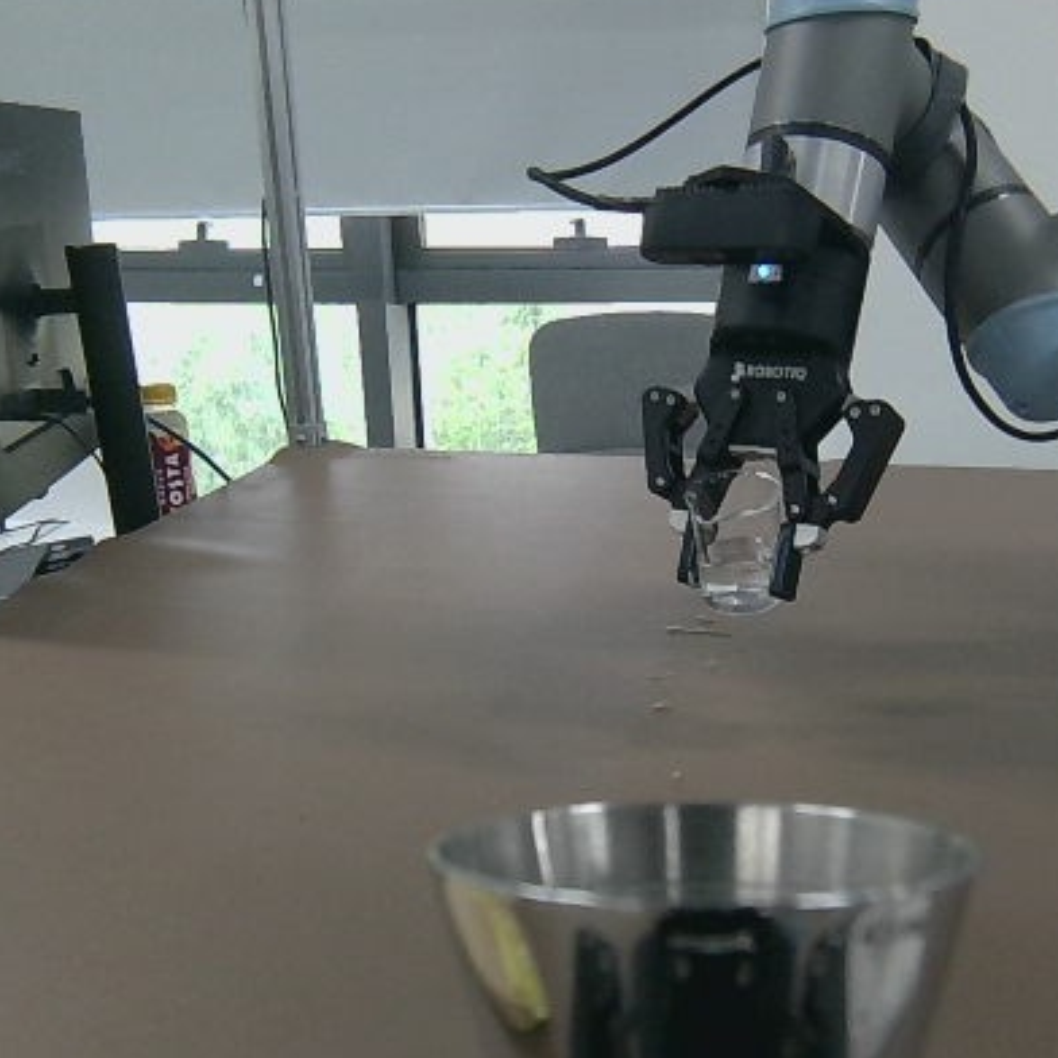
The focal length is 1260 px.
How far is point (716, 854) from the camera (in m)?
0.131
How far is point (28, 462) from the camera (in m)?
1.041
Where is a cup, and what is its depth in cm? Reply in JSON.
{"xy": [703, 981], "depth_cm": 8.8}
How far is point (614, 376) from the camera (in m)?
2.251
